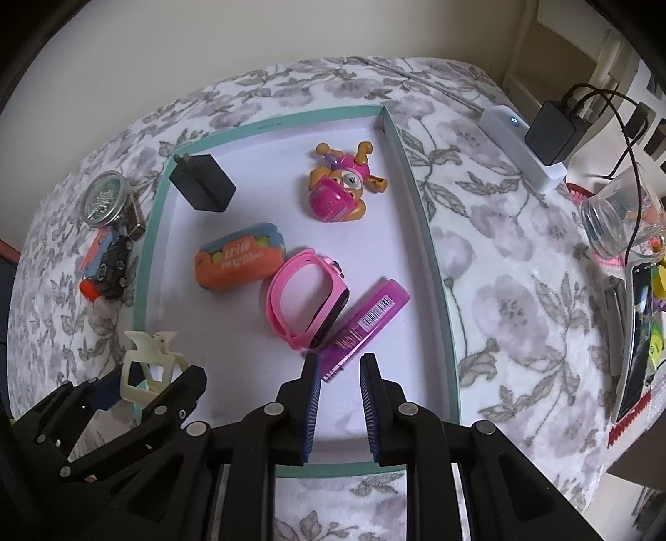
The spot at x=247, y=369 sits 171mm from the camera.
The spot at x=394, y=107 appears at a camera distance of 236mm.
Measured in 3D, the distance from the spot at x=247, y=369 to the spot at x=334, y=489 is 109mm.
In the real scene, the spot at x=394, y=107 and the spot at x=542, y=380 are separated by 317mm, point to point.
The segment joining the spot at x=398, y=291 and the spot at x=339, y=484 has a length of 143mm.
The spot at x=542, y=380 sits 151mm from the camera.
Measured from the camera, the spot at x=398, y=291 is 165mm away.
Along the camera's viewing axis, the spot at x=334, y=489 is 144mm out.
